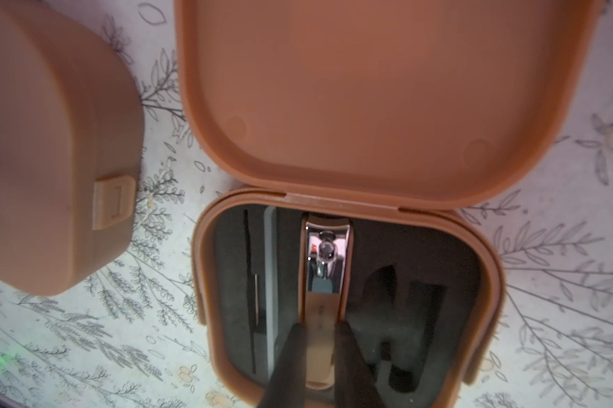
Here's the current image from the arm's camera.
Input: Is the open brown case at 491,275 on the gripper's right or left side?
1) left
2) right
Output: 2) right
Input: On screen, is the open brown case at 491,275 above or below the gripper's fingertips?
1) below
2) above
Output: 2) above
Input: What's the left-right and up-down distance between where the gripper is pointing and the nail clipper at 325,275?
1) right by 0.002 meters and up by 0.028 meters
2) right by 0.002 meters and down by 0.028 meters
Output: 1) right by 0.002 meters and up by 0.028 meters
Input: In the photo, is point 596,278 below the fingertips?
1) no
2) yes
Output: 1) no
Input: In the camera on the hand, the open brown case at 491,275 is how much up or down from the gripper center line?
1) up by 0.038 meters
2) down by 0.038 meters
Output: 1) up by 0.038 meters
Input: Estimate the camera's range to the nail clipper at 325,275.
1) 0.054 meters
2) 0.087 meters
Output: 2) 0.087 meters
